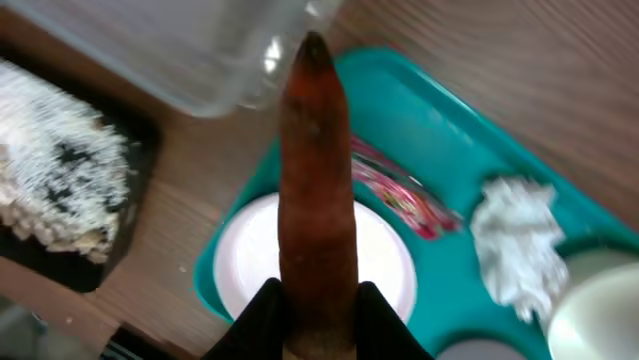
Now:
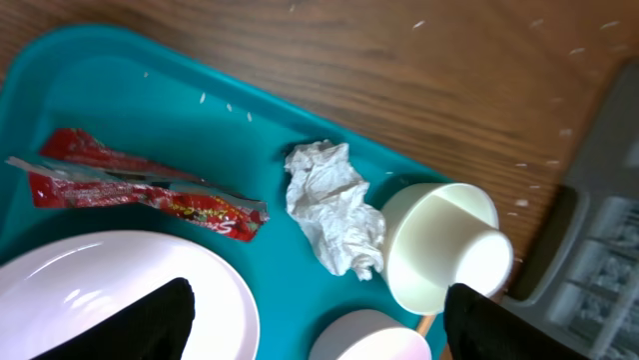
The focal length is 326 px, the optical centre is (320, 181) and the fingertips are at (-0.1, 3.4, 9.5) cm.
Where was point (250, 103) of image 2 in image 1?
[470, 126]
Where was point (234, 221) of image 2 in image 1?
[424, 220]
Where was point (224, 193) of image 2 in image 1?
[431, 197]
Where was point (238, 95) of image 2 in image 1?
[464, 118]
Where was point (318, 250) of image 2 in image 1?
[486, 271]
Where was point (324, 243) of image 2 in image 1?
[497, 268]
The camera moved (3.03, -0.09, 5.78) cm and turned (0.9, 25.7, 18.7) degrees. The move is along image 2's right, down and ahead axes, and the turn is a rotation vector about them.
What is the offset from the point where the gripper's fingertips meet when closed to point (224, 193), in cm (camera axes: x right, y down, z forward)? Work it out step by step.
In image 1: (431, 197)
Lens distortion: small
Without the rotation = (431, 197) rotated by (-0.9, -25.7, -18.7) degrees = (283, 190)
Parallax in x = 283 − 224 = 59 px
Pixels from centre = 283 − 320 = -37 px
Depth = (focal length × move right − pixels from centre × move ahead) / parallax = (326 × 3.03 − (-37) × 5.78) / 59 = (987.78 − (-213.86)) / 59 = 1201.64 / 59 = 20.4 cm
Right of the camera = (x − centre x) × depth / focal length = (224 − 320) × 20.4 / 326 = -6.0 cm
Down from the camera = (y − centre y) × depth / focal length = (193 − 181) × 20.4 / 326 = 0.8 cm
From the fingertips = (right, down, depth) − fingertips = (-6.0, 0.8, 20.4) − (-0.1, 3.4, 9.5) = (-5.9, -2.6, 10.9) cm
Would the fingertips close on that exact spot? no
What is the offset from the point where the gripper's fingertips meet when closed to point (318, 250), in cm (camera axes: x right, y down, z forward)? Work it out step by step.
In image 1: (486, 271)
Lens distortion: small, but the parallax is too slight for a reliable depth
Depth ≈ 25.1 cm
Right of the camera = (x − centre x) × depth / focal length = (318 − 320) × 25.1 / 326 = -0.2 cm
Down from the camera = (y − centre y) × depth / focal length = (250 − 181) × 25.1 / 326 = 5.3 cm
From the fingertips = (right, down, depth) − fingertips = (-0.2, 5.3, 25.1) − (-0.1, 3.4, 9.5) = (-0.1, 1.9, 15.6) cm
Would the fingertips close on that exact spot? no
